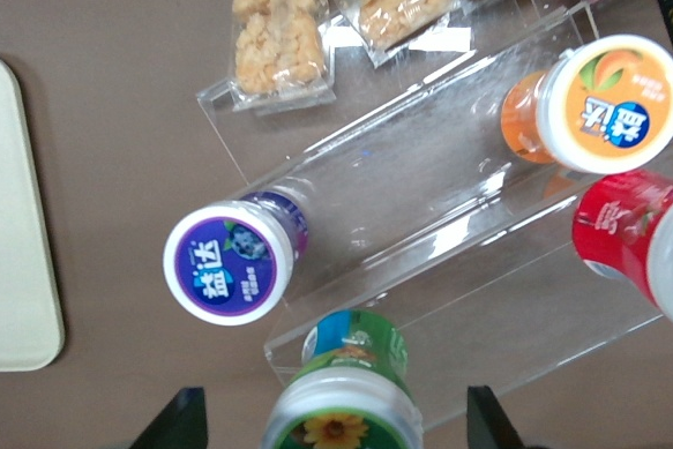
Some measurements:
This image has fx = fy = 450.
Is the fingertip distance to the green gum near 344,440 shorter than 0.82 centimetres? True or false? false
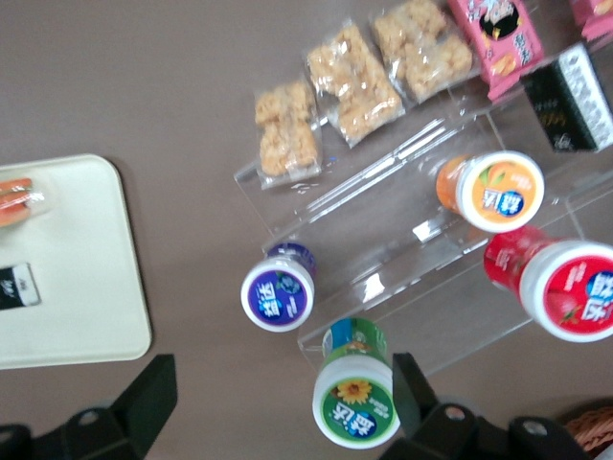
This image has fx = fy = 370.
Is the fingertip distance to the gum near 356,403 shorter than 4 centimetres? True or false? false
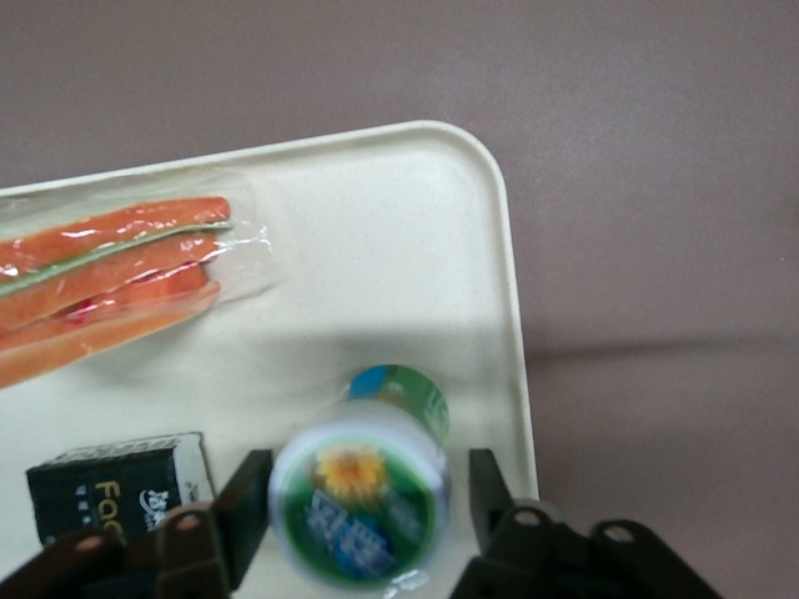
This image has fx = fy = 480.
Is the fingertip distance to the cream tray near 376,238 shorter than 7 centimetres? True or false? false
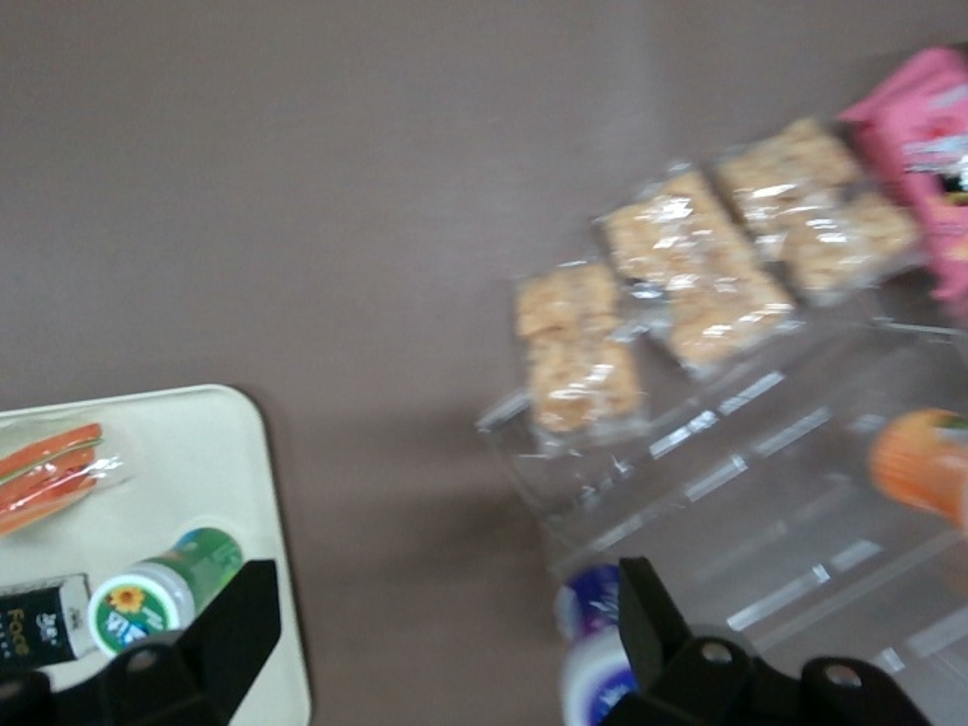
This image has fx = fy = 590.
Is the fingertip distance to the tray near 227,456 shorter than 67 centimetres? True or false? true
